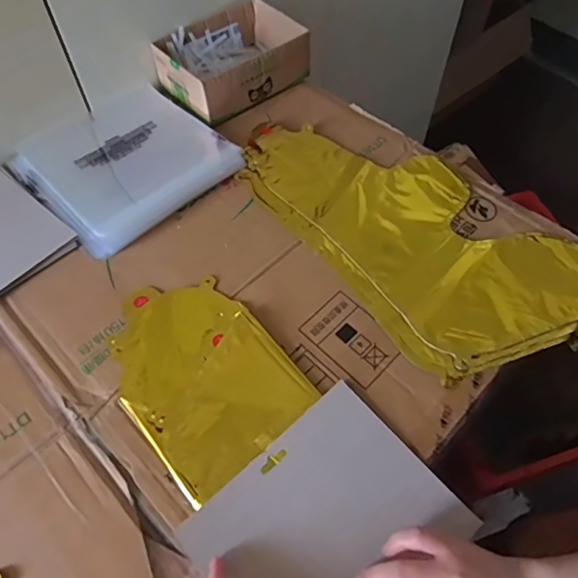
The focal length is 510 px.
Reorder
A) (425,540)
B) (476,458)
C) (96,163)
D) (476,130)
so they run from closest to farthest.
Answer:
(425,540) < (96,163) < (476,458) < (476,130)

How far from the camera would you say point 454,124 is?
7.026 ft

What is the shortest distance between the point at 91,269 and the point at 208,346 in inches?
6.72

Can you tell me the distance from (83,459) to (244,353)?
6.61 inches

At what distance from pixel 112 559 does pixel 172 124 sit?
1.654 ft

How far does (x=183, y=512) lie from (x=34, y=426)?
16.1cm

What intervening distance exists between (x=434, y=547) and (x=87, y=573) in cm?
26.9

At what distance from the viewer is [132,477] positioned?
0.45m

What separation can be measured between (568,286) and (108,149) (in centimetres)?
57.4

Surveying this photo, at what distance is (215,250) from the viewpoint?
0.58m

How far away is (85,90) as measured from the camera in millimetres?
662

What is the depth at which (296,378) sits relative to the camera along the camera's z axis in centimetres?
49.0

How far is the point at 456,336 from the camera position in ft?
1.72

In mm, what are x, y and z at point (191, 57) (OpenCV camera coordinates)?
(-137, -324, 697)

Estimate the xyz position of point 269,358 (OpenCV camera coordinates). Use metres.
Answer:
(-0.019, 0.067, 0.497)

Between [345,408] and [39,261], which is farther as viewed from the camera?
[39,261]

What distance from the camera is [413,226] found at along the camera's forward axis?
1.943 ft

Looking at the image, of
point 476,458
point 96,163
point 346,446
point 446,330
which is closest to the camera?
point 346,446

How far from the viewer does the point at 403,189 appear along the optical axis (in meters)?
0.62

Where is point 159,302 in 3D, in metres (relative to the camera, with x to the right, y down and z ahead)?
(-0.135, 0.013, 0.534)

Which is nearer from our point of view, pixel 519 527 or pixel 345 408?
pixel 345 408

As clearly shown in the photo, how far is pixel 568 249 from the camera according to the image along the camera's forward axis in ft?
1.91
